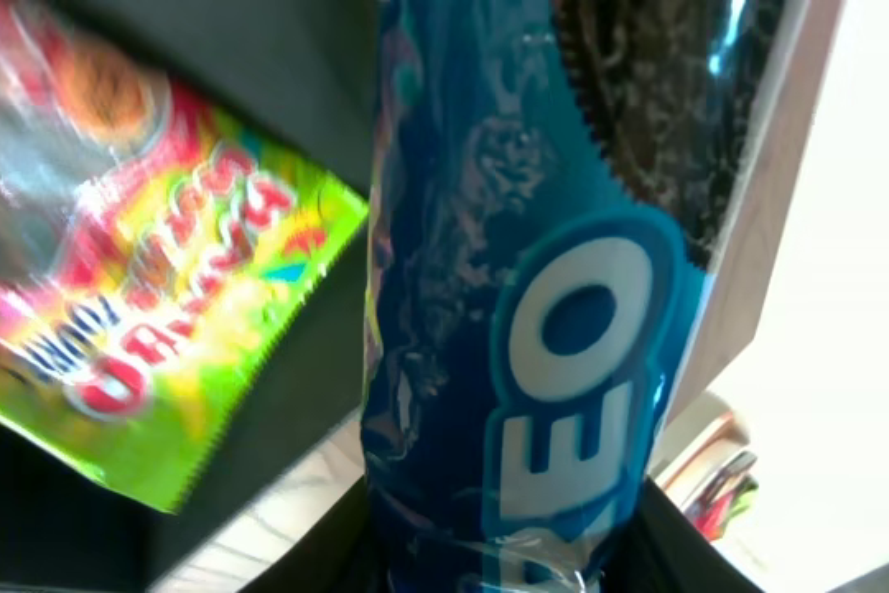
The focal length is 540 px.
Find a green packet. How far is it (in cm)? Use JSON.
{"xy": [160, 229], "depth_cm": 17.3}
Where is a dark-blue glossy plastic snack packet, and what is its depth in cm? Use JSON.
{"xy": [570, 122], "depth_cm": 4.9}
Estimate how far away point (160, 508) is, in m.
0.182
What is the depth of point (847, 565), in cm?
121.5
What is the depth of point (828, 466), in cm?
97.5
